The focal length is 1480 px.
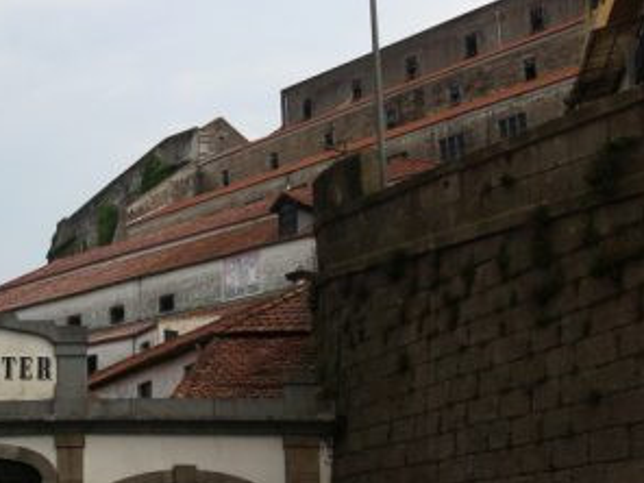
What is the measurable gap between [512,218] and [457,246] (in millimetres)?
1184

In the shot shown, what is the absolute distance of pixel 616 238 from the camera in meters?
13.4

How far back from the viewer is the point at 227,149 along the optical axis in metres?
76.0

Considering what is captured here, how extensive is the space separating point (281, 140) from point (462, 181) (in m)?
53.7

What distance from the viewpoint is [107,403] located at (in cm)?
1970

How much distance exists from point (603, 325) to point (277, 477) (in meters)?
7.40

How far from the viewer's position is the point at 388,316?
58.4 feet

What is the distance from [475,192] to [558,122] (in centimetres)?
180

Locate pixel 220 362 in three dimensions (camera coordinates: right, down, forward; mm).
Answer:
(-1555, 1857, 22753)

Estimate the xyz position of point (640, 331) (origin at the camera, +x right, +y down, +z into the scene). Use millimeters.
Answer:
(2684, 770, 12967)

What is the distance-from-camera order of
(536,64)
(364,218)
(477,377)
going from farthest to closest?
(536,64) → (364,218) → (477,377)

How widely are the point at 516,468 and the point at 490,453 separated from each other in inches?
22.6

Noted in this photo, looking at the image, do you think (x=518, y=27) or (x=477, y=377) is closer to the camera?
(x=477, y=377)

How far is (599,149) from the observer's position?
13.8 metres

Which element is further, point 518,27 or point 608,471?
point 518,27

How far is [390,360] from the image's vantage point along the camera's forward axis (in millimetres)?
17759

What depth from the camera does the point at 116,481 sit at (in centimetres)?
1954

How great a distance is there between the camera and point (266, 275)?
46588 millimetres

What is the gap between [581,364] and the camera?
13.8m

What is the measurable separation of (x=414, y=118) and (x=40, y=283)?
58.1ft

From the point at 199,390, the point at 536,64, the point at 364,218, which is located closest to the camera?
the point at 364,218

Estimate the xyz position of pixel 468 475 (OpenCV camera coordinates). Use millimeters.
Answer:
(1507, 2425, 15596)

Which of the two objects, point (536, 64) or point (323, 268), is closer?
point (323, 268)
